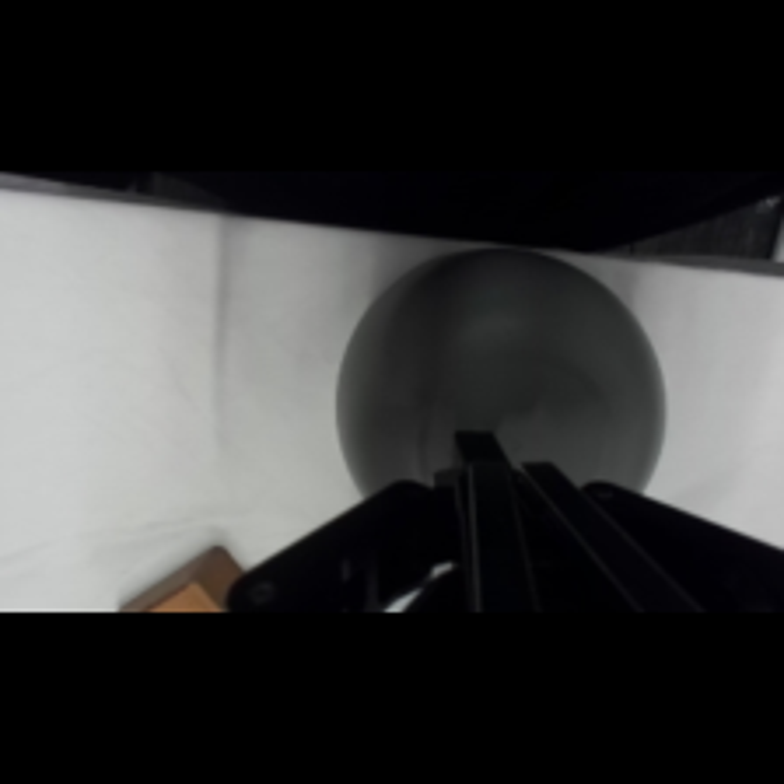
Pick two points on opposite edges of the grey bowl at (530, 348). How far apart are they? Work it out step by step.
Actual span ≈ 14.7 cm
Edge pixels: (343, 373), (658, 369)
Apparent span = √((658 - 343)² + (373 - 369)²) = 315 px
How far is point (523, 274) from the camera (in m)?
0.184
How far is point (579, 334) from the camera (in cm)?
18.0
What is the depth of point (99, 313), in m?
0.234
